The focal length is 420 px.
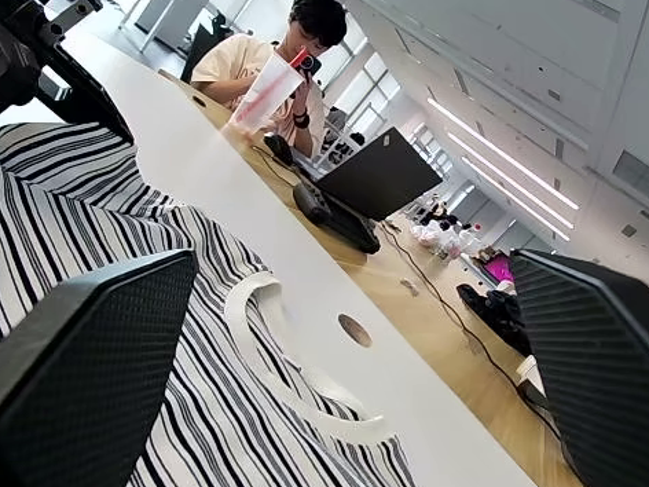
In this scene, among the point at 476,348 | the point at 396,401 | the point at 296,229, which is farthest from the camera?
the point at 476,348

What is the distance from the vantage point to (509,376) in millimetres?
766

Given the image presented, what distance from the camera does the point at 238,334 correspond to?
301 millimetres

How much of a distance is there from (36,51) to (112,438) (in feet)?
0.945

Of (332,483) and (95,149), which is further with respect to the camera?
(95,149)

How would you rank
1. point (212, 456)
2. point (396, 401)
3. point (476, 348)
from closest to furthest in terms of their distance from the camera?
point (212, 456), point (396, 401), point (476, 348)

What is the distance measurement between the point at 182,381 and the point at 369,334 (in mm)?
272

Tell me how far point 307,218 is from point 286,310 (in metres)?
0.342

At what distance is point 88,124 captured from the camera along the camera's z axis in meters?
0.308

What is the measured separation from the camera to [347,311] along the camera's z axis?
481mm

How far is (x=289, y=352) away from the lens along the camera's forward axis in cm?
33.2

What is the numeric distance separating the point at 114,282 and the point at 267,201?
0.549 meters

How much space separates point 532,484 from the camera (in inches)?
17.33

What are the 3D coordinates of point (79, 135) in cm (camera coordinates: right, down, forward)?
(-16.8, -7.5, 30.2)

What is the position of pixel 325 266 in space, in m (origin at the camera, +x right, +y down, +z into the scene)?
(0.001, 0.030, 0.559)

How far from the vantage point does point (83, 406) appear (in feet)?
0.217

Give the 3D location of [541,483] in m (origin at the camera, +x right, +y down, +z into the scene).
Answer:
(0.248, 0.274, 0.465)

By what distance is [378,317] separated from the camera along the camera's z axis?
53.5 centimetres

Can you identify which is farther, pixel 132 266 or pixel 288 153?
pixel 288 153

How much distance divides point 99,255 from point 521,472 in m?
0.461

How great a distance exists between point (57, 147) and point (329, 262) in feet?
1.169

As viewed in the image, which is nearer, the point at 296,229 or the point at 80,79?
the point at 80,79

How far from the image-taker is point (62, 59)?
0.288 m
